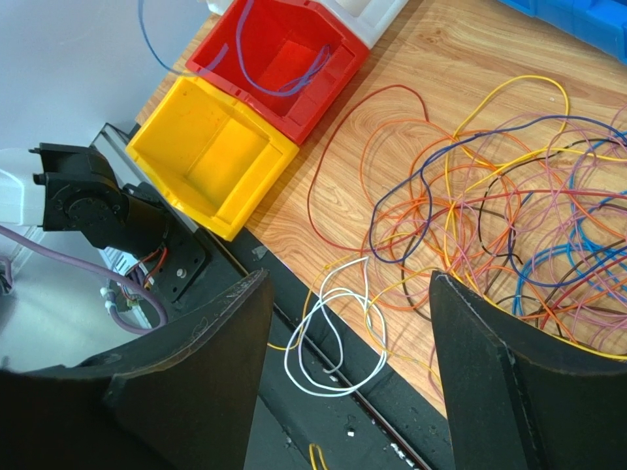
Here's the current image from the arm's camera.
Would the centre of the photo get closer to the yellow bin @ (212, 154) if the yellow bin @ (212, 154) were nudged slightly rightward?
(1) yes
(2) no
(1) yes
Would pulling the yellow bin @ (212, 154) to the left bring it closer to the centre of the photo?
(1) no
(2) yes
(1) no
